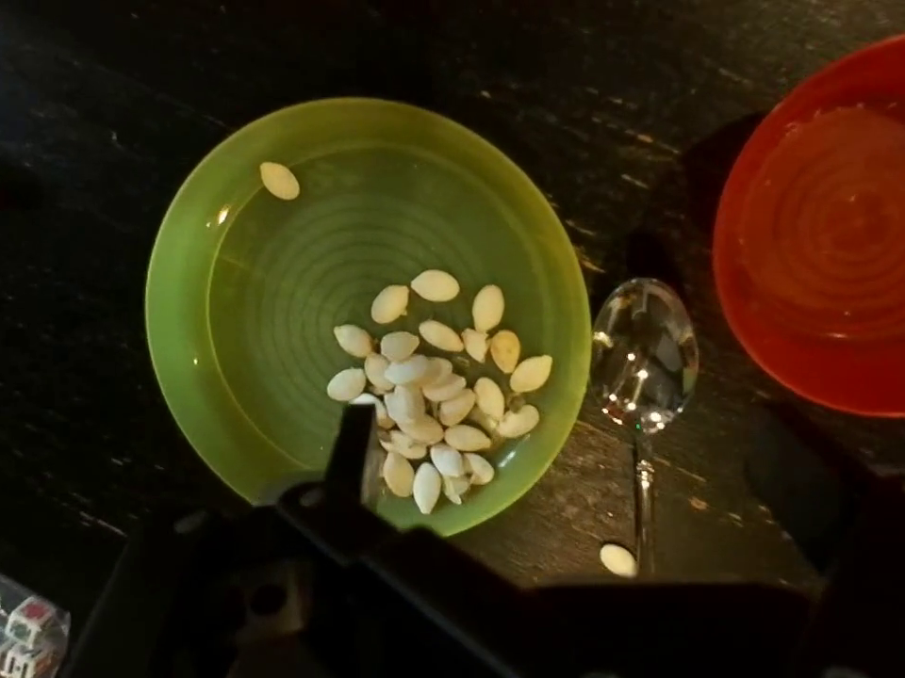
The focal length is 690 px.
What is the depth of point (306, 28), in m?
0.274
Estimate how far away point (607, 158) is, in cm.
26.6
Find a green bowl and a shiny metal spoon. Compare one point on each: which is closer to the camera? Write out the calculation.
Green bowl: pixel (270, 271), depth ~ 29.6 cm
Shiny metal spoon: pixel (643, 337), depth ~ 25.9 cm
Comparison: 25.9 < 29.6
Closer: shiny metal spoon
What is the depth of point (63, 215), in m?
0.312
